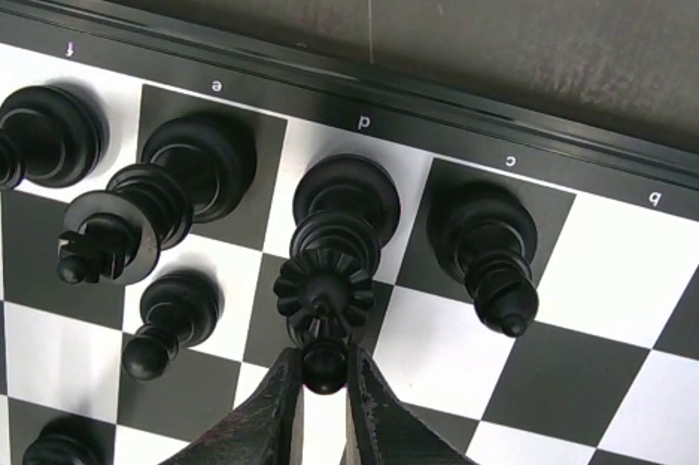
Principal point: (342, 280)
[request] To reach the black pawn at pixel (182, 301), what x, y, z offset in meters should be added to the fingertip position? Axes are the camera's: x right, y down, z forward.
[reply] (-0.038, -0.015, 0.002)
